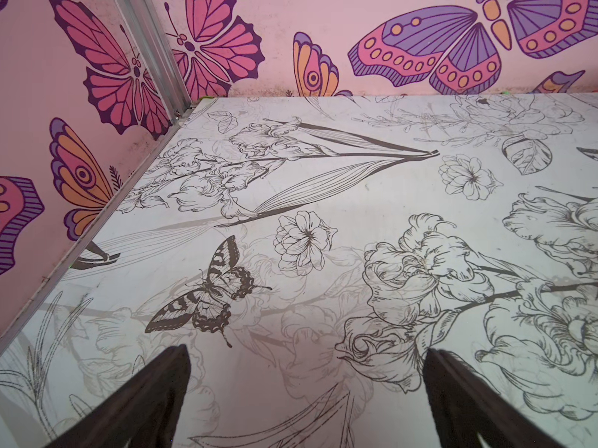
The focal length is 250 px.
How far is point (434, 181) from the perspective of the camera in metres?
0.244

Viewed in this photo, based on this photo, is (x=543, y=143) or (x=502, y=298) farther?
(x=543, y=143)

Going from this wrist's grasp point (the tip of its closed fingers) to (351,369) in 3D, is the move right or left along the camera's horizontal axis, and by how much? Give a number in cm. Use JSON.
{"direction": "right", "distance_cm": 2.8}

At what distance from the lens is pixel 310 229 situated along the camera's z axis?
22.5cm

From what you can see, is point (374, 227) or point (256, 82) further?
point (256, 82)

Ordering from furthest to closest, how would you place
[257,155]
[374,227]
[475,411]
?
[257,155], [374,227], [475,411]

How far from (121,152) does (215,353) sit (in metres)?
0.326

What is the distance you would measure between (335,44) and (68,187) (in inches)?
14.91

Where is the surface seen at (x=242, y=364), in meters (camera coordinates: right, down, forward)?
(-0.036, 0.084, 0.164)

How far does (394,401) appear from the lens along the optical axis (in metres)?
0.142

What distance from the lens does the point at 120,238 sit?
24.4 centimetres

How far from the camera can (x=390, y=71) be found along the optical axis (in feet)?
1.187

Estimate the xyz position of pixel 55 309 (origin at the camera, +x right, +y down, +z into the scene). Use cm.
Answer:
(-19.0, 6.2, 20.5)

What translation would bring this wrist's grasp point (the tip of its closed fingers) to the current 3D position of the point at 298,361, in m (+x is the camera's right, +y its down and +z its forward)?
(-0.005, 0.033, 0.066)

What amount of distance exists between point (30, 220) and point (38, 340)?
144 mm

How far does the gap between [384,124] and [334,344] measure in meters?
0.258

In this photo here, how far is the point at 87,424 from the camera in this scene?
7.0cm

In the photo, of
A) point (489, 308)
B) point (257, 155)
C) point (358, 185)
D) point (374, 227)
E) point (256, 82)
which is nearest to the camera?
point (489, 308)

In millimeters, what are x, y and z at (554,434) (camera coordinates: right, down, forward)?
(131, 101, 124)

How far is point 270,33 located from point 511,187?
352mm

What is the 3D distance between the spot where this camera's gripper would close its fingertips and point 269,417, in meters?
0.077

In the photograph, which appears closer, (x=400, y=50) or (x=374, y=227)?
(x=374, y=227)

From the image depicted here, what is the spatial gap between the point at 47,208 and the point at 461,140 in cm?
46.4

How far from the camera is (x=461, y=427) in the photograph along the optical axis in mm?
82

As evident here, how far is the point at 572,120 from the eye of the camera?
27.9 centimetres

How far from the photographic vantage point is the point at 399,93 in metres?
0.383

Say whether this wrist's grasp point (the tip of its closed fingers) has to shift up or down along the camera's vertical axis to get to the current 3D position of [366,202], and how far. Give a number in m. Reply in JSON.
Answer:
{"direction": "up", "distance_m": 0.068}
